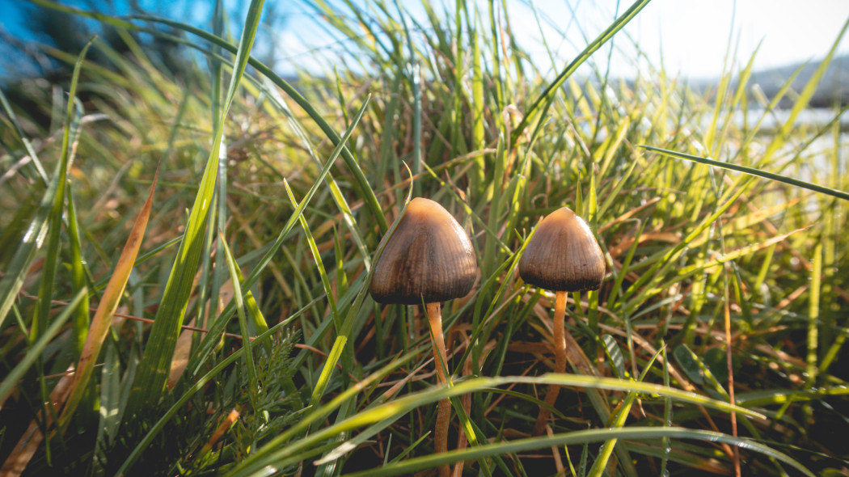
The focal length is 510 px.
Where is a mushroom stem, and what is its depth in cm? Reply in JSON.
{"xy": [557, 359], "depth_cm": 9.5}
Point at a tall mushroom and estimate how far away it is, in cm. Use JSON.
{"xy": [427, 279], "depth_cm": 8.0}
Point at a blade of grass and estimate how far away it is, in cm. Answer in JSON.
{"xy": [107, 308], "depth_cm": 7.4}
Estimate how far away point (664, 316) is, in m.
0.118
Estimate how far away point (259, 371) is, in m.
0.075
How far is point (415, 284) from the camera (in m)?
0.080
